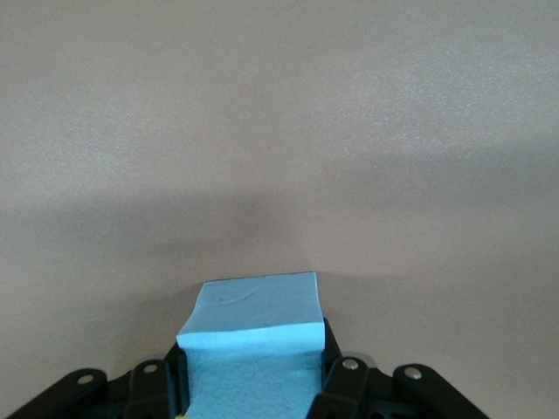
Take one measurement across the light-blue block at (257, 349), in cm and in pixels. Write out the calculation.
True size ≈ 5.1 cm
Edges: (186, 356), (324, 343)
Size in the image = √((324 − 186)² + (356 − 343)²) = 139 px
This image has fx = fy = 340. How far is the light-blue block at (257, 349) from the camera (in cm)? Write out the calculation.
Distance = focal length × true size / size in the image = 340 × 5.1 / 139 = 12.5 cm
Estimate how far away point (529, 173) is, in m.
0.17
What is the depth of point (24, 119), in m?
0.17
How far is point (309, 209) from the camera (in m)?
0.18
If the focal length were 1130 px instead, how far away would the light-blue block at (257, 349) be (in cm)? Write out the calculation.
Distance = focal length × true size / size in the image = 1130 × 5.1 / 139 = 41.5 cm
